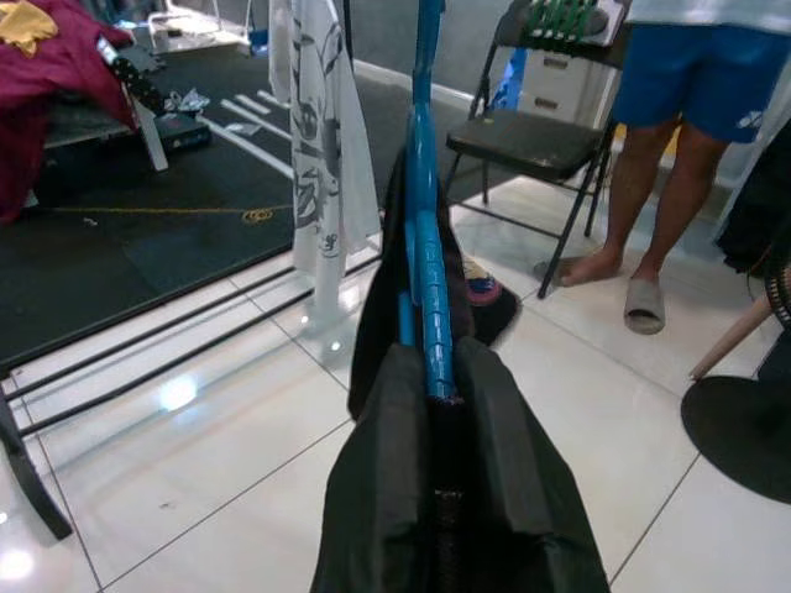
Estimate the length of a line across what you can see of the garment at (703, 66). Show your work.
True span ≈ 21.4 cm
Edge pixels: (694, 125), (710, 26)
Span in pixels = √((710 - 694)² + (125 - 26)²) = 100 px
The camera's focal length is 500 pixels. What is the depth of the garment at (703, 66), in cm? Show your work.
Depth = focal length · true span / span in pixels = 500 · 21.4 / 100 = 107.0 cm
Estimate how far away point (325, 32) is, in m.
0.84
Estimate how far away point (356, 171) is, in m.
0.97
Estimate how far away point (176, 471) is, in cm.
92.9
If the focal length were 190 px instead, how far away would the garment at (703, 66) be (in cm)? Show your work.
Depth = focal length · true span / span in pixels = 190 · 21.4 / 100 = 40.7 cm
